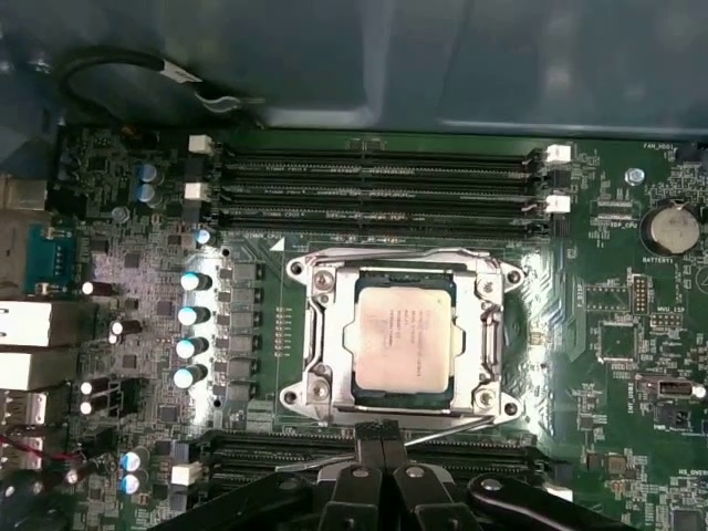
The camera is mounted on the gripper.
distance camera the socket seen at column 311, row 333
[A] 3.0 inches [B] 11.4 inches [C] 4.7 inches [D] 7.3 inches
D
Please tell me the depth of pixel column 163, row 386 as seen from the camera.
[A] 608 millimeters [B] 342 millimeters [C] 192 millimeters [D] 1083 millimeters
C
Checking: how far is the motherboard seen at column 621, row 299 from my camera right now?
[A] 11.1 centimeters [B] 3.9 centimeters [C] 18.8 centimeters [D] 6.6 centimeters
C
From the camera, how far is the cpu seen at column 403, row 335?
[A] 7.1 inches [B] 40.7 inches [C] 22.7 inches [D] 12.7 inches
A
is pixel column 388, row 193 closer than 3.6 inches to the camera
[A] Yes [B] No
B
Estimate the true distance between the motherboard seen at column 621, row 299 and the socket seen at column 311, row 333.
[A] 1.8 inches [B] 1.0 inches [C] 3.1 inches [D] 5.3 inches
D
